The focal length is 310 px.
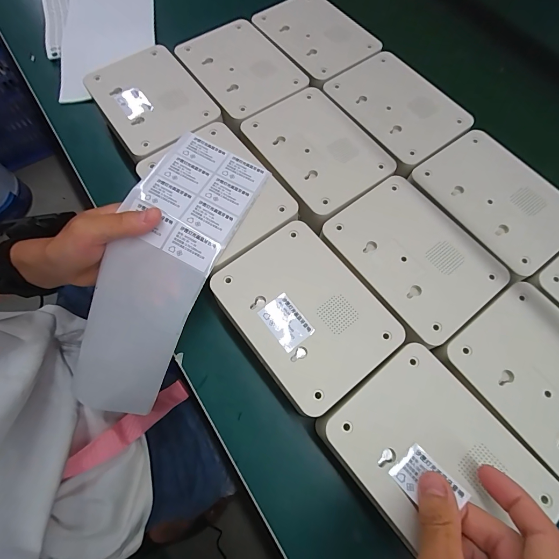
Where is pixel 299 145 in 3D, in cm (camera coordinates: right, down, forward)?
(2.0, -13.4, 31.4)

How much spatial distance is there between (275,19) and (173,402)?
1.711ft

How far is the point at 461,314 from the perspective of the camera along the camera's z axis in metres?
0.256

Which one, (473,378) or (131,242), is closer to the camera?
(473,378)

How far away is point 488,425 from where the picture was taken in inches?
8.84

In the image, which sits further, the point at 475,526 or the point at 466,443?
the point at 466,443

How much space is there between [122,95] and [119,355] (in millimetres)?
273

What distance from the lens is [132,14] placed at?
49.7cm

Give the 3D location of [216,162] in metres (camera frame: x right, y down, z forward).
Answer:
(-0.060, -0.112, 0.298)

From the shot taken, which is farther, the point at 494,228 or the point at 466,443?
the point at 494,228

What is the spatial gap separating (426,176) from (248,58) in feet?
0.783

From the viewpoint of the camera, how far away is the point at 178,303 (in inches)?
10.55

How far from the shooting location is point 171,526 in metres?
0.695

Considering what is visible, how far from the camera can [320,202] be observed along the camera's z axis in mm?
292

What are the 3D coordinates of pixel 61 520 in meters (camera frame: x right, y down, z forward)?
(-0.226, 0.250, 0.325)

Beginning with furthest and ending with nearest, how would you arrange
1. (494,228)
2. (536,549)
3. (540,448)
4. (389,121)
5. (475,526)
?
(389,121)
(494,228)
(540,448)
(475,526)
(536,549)

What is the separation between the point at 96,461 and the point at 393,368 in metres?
0.340

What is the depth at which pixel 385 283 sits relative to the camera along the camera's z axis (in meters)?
0.263

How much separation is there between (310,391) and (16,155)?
1.384m

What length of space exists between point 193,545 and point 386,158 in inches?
38.64

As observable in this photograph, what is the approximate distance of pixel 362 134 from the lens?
1.047 feet

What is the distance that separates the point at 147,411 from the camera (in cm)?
32.8

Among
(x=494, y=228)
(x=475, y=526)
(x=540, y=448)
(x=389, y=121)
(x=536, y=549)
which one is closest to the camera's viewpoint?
(x=536, y=549)
